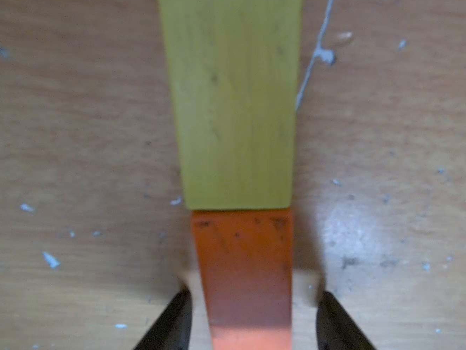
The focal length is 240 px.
**Question:** What move in the plane perpendicular to the gripper's axis makes the tool tip face the orange plank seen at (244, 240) head-on?
**Answer:** 0.001 m left, 0.039 m up

